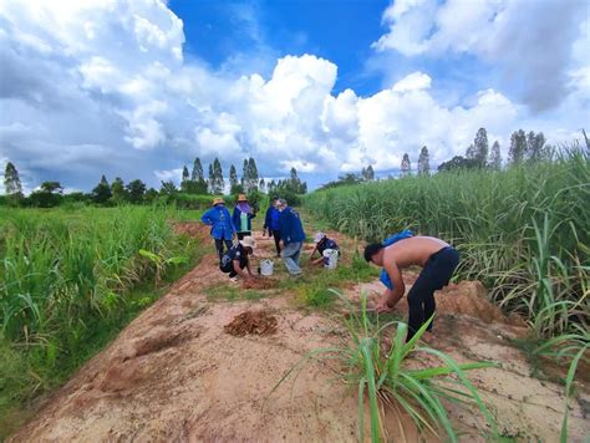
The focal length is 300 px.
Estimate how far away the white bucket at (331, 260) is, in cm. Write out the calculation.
Endpoints: (330, 248), (330, 269)
Physical size: about 34.5 cm
Size in the image = 269 - 248 = 21 px
Depth = focal length * physical size / size in the image = 300 * 34.5 / 21 = 492.9 cm
